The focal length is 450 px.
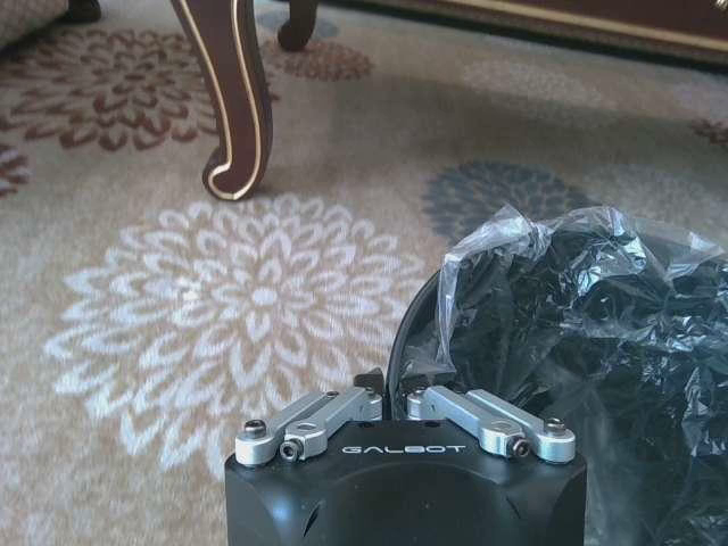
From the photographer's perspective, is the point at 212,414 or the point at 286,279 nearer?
the point at 212,414

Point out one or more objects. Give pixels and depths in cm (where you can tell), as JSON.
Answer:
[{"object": "crinkled black liner", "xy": [569, 307]}, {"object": "curved table leg", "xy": [229, 101], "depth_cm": 57.9}]

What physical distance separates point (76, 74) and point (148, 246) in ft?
1.870

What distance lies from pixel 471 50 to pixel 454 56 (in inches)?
4.76

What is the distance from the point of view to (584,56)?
1.601m

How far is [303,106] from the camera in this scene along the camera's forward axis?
0.956 m

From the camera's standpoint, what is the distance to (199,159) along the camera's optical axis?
0.749 m

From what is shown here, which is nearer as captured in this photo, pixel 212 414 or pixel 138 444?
pixel 138 444

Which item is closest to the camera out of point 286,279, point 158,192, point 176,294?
point 176,294

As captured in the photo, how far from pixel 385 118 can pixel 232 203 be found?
1.463ft

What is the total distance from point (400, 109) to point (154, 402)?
32.45 inches

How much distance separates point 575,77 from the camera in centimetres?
140.0

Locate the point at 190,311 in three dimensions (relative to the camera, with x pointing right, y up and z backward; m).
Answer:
(-0.205, -0.036, -0.523)

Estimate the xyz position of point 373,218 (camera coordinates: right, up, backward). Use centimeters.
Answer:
(1.1, 9.6, -70.6)

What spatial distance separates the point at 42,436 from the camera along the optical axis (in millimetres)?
398

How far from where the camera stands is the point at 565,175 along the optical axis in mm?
911

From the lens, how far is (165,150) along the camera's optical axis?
0.753 metres

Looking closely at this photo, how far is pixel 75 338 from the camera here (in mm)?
473
